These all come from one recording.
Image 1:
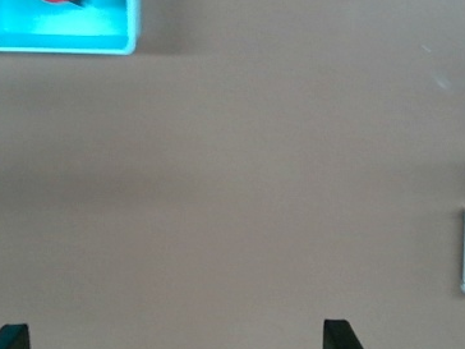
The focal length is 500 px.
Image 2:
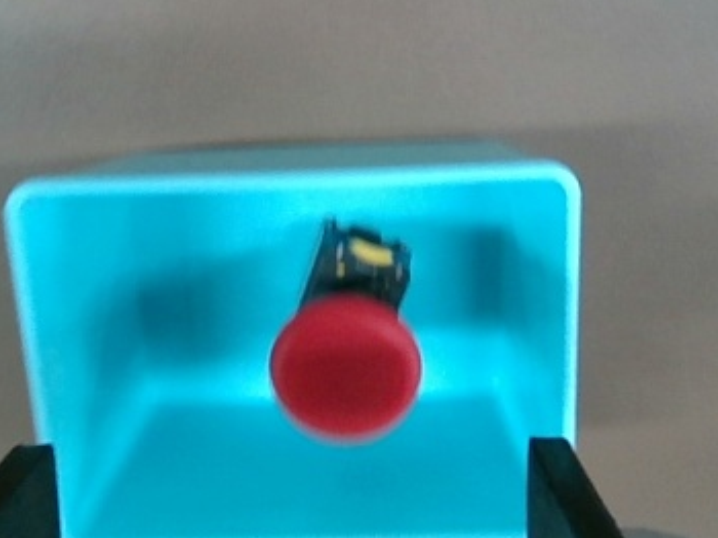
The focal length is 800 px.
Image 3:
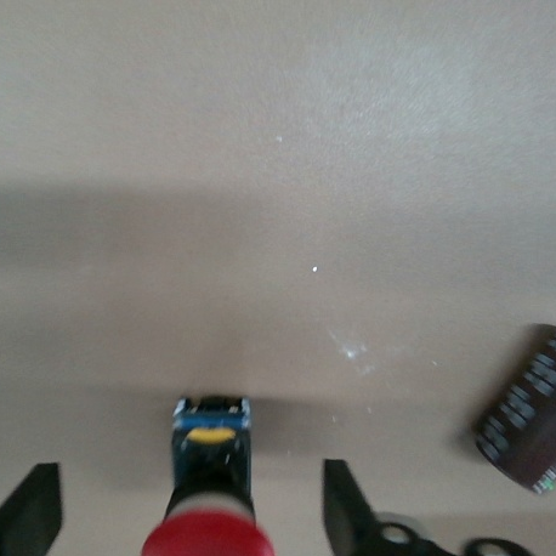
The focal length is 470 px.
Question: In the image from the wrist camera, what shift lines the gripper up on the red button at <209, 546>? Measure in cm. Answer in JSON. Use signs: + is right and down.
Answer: {"right_cm": 0.6, "down_cm": 0.4}

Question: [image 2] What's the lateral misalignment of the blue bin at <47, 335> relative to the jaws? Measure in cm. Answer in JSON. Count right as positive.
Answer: {"right_cm": -7.2}

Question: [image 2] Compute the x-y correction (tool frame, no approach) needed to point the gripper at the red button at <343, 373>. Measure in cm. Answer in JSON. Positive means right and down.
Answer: {"right_cm": 0.9, "down_cm": -0.5}

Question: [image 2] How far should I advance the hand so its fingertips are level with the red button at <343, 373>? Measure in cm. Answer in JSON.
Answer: {"answer_cm": 3.8}

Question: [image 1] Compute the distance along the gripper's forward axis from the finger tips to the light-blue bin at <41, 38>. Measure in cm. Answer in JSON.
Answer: {"answer_cm": 29.7}

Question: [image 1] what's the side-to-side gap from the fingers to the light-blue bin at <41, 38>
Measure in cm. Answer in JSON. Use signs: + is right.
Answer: {"right_cm": -14.4}

